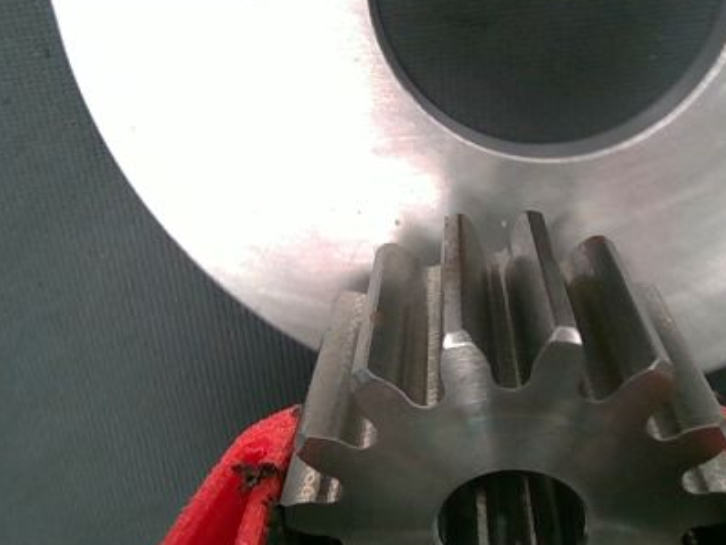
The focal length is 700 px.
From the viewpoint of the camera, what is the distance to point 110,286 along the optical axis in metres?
0.123

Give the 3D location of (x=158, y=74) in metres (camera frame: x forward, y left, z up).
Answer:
(0.098, 0.028, 0.027)

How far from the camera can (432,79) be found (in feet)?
0.329

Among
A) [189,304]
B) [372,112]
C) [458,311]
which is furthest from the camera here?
[189,304]

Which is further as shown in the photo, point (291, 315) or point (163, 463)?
point (163, 463)

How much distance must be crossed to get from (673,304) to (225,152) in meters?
0.072

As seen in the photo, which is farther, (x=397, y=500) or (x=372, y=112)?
(x=372, y=112)

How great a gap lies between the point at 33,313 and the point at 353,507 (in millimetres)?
77

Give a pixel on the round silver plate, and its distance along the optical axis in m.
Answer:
(209, 99), 0.099 m

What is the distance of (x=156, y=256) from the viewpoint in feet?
0.392

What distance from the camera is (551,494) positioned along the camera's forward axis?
80 millimetres

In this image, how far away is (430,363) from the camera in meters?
0.075

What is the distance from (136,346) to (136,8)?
0.194ft

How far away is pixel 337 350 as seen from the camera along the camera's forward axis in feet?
0.287

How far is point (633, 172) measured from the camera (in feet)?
0.323

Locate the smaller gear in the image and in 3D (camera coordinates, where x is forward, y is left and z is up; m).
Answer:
(509, 511), at (0.082, -0.017, -0.028)

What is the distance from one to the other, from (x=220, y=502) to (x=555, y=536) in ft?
0.121

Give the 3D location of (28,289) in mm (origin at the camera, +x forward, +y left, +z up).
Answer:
(125, 56, -3)

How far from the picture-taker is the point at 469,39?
0.097 metres
